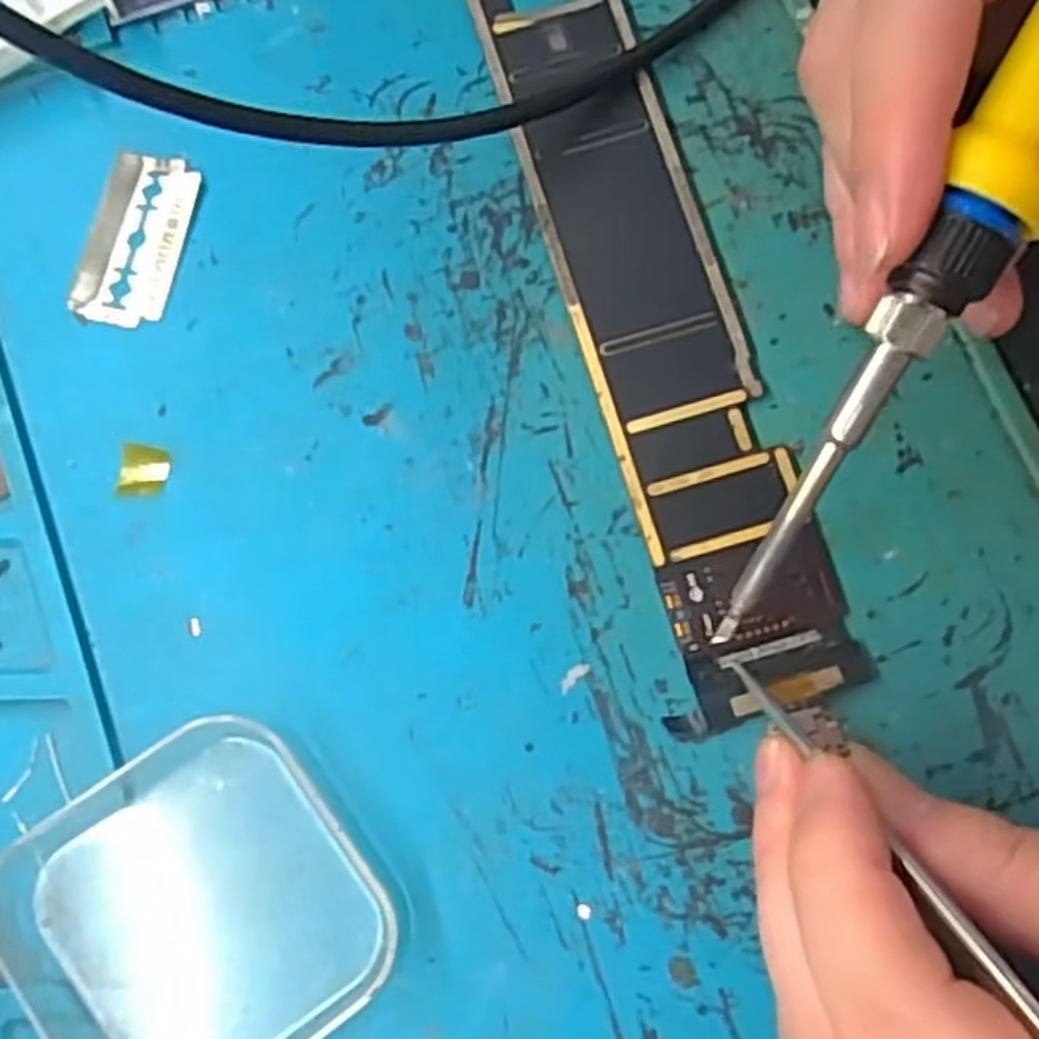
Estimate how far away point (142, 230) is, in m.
0.226
